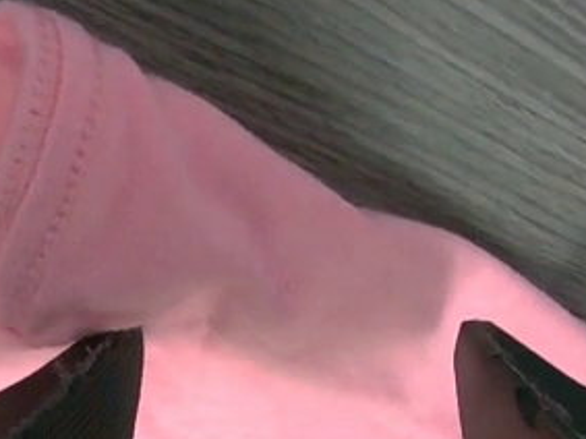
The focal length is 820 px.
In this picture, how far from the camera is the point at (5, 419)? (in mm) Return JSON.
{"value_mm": 95}
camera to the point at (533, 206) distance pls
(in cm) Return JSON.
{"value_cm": 17.4}
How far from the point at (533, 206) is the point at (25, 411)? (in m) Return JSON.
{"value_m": 0.116}
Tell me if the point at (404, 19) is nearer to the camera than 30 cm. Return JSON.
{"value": true}
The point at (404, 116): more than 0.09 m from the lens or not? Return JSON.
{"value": true}
